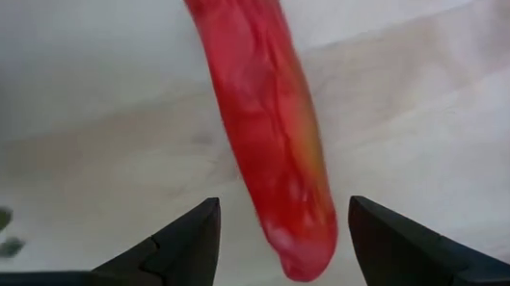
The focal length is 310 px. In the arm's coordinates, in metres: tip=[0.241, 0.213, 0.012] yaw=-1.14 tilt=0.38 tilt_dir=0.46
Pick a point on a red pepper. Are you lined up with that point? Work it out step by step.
Red pepper: at (267, 125)
Spot straight below the gripper: (284, 211)
Error right in the image ≈ -0.006 m
Error up in the image ≈ 0.029 m
Image right, in the arm's axes = (cos(yaw), sin(yaw)) = (cos(-1.14), sin(-1.14)) = (0.418, -0.909)
Image up, in the arm's axes = (-sin(yaw), cos(yaw)) = (0.909, 0.418)
Move = error right * image right + error up * image up = -0.006 * (0.418, -0.909) + 0.029 * (0.909, 0.418) = (0.024, 0.018) m
Goal = tip + move = (0.241, 0.213) + (0.024, 0.018) = (0.265, 0.231) m
Distance to move = sqrt(0.024^2 + 0.018^2) = 0.030 m
Lined up (within 0.02 m)? 0.030 >= 0.02, so no
